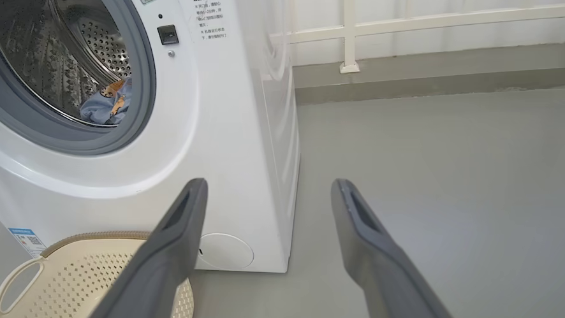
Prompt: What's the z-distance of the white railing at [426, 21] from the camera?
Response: ~101.9 cm

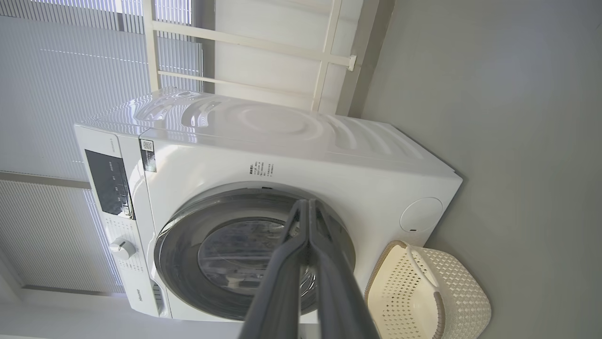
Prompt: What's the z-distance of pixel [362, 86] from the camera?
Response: ~108.0 cm

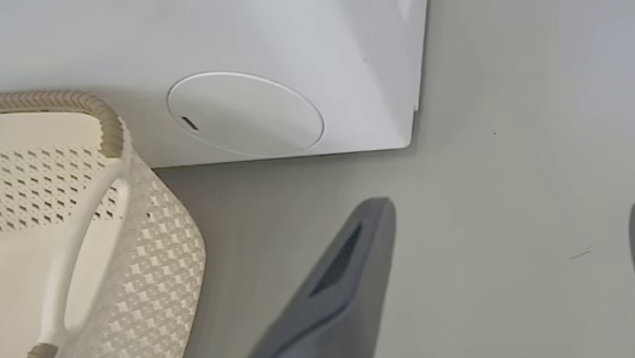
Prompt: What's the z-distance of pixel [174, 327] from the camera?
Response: ~43.9 cm

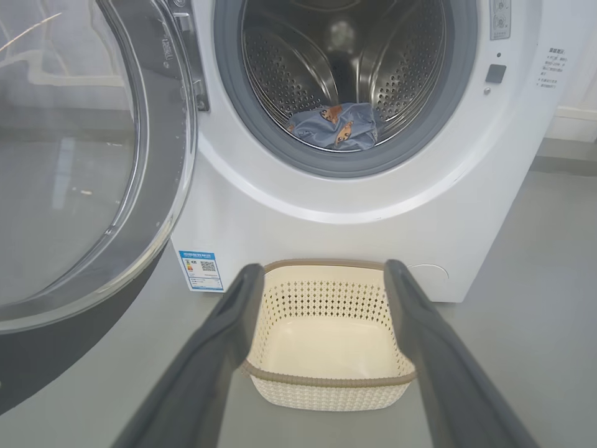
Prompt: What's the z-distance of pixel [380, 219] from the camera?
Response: ~47.8 cm

